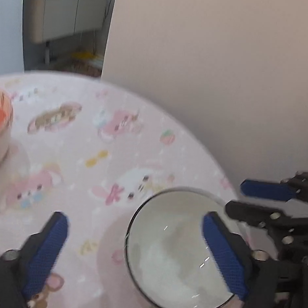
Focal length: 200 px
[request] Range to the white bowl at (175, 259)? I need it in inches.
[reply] 7.4
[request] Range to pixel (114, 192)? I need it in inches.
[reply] 9.2
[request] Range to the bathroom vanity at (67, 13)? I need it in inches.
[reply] 45.7
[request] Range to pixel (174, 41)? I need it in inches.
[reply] 15.7
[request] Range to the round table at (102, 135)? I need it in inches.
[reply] 11.3
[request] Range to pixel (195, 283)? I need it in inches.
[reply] 6.7
